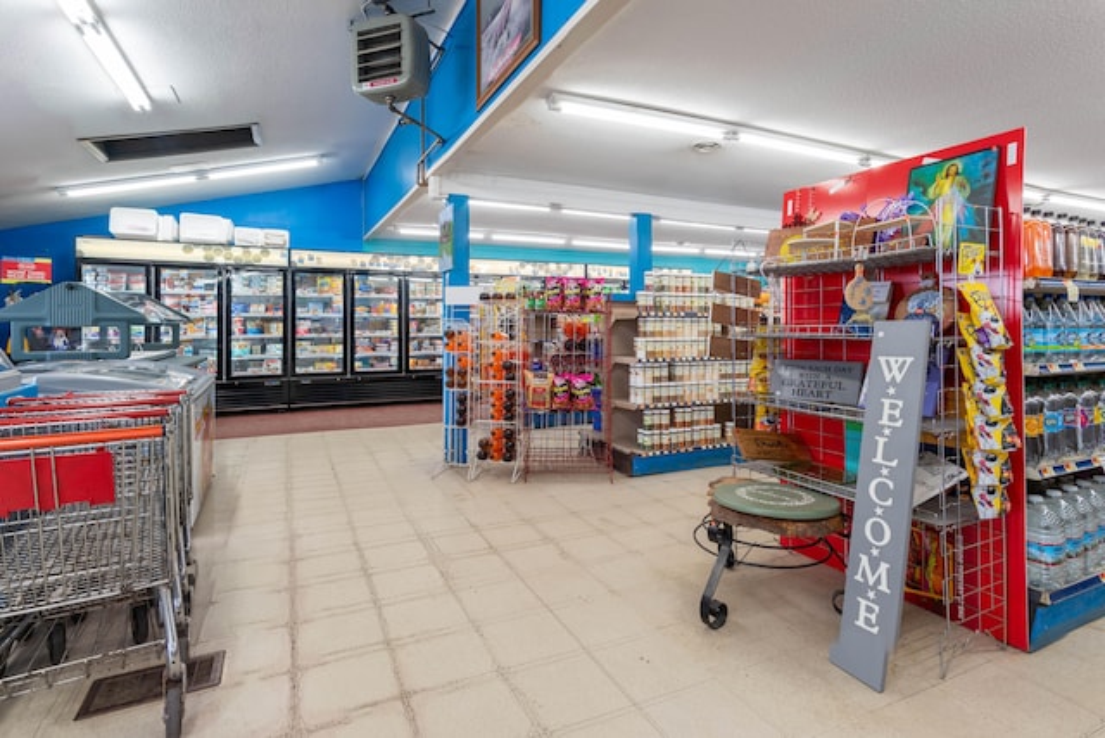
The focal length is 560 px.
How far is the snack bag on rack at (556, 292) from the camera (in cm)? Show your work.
Edge pixels: (554, 276), (554, 311)
Actual size: about 32.7 cm
Size in pixels = 311 - 276 = 35 px
Distance = focal length * actual size / size in pixels = 560 * 32.7 / 35 = 523.2 cm
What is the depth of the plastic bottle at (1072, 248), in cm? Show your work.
Edge pixels: (1073, 227), (1073, 277)
Actual size: about 23.6 cm
Size in pixels = 277 - 227 = 50 px
Distance = focal length * actual size / size in pixels = 560 * 23.6 / 50 = 264.3 cm
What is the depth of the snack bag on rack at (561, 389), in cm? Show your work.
Edge pixels: (560, 374), (560, 410)
Actual size: about 33.0 cm
Size in pixels = 410 - 374 = 36 px
Distance = focal length * actual size / size in pixels = 560 * 33.0 / 36 = 513.3 cm
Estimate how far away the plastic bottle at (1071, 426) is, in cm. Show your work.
Edge pixels: (1069, 391), (1073, 453)
Actual size: about 28.8 cm
Size in pixels = sqrt((1073 - 1069)^2 + (453 - 391)^2) = 62 px
Distance = focal length * actual size / size in pixels = 560 * 28.8 / 62 = 260.1 cm
